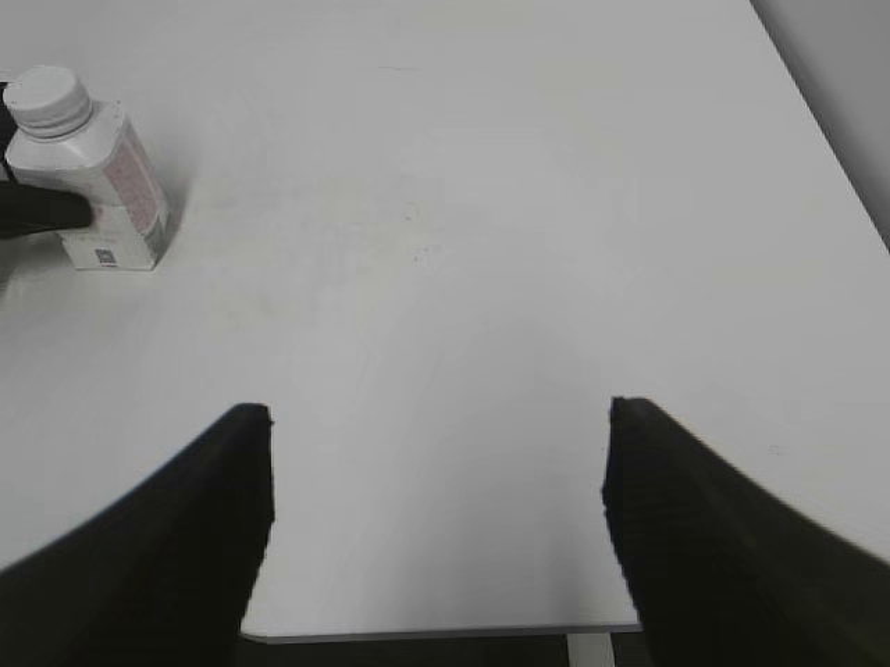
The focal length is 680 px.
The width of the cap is 0.039m.
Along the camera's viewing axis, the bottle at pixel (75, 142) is 0.375m out.
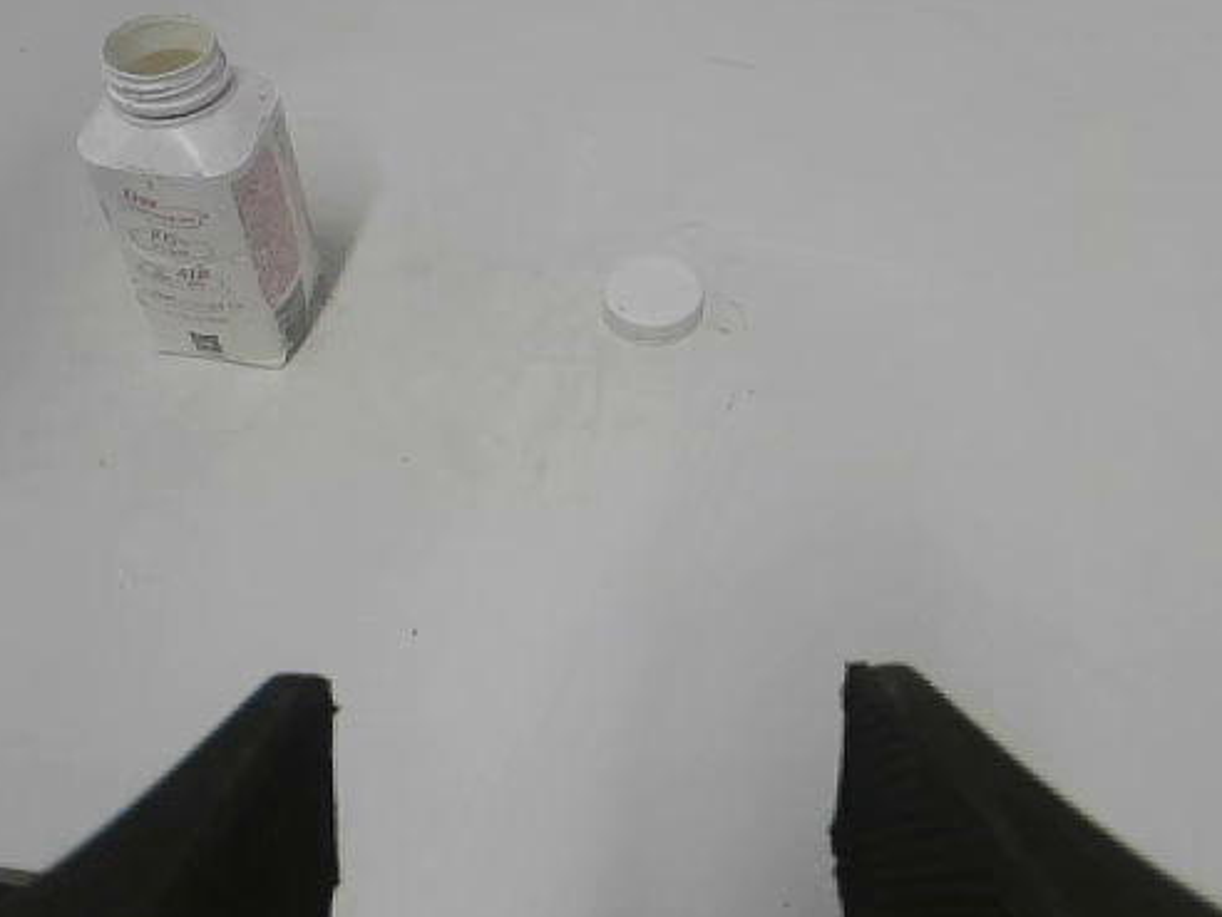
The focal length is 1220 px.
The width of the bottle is 0.066m.
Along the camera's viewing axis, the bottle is 0.391m out.
